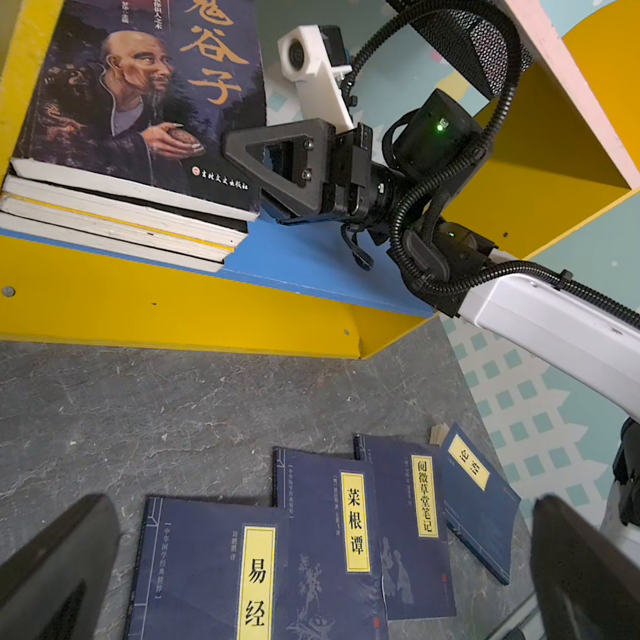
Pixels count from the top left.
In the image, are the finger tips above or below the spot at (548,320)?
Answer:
below
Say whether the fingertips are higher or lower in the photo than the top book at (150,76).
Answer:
lower
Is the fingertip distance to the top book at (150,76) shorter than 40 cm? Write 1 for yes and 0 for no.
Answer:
1
